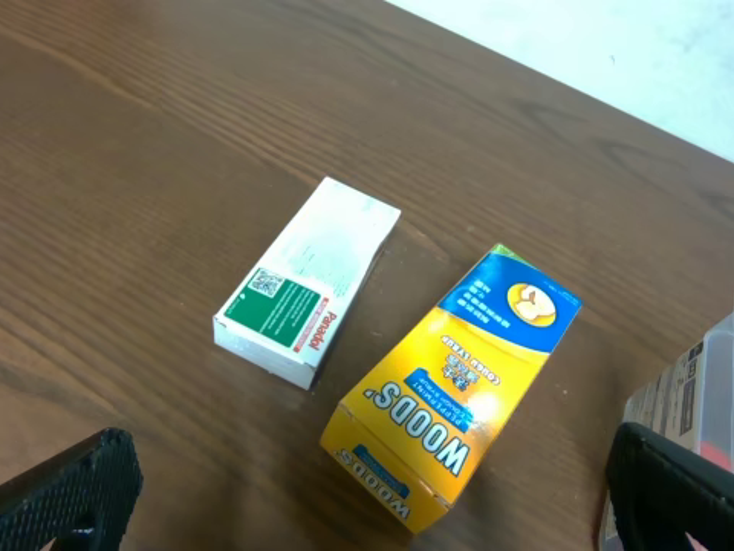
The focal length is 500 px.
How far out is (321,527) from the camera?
0.202 meters

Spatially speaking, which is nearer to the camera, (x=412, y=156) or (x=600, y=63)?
(x=412, y=156)

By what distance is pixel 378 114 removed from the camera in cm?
40.6

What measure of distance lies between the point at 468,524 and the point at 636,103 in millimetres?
492

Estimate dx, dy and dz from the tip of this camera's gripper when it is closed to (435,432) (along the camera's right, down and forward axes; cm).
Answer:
(2.9, 2.8, 10.0)

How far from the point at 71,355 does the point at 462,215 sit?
9.94 inches

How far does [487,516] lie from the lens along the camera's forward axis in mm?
222

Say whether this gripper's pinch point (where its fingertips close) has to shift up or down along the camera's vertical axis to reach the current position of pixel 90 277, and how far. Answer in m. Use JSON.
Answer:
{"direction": "up", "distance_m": 0.033}

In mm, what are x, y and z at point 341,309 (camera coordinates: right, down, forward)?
(-12, 17, 240)

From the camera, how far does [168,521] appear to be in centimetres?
18.8

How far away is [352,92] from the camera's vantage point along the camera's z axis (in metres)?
0.417

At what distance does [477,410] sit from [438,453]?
27mm

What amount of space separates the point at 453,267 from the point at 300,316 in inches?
4.86

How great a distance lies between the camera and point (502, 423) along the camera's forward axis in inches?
8.07

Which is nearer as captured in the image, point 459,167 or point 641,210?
point 459,167

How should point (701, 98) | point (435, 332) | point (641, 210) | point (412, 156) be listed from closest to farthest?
point (435, 332) < point (412, 156) < point (641, 210) < point (701, 98)

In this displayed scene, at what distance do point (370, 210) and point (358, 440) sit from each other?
13.8 cm

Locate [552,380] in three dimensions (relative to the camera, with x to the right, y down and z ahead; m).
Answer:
(0.105, 0.059, 0.281)

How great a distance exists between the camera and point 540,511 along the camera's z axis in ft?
0.756

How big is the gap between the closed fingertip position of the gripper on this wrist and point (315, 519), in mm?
128

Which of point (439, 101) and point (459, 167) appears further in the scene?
point (439, 101)

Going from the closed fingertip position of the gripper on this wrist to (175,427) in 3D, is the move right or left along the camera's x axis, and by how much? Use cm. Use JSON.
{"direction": "left", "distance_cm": 8.0}

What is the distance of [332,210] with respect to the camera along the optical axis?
28.2 centimetres

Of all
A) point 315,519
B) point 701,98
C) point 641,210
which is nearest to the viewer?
point 315,519

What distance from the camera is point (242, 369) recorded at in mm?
235

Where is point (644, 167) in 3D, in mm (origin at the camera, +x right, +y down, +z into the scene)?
(262, -102, 469)

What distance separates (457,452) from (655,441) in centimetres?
11.7
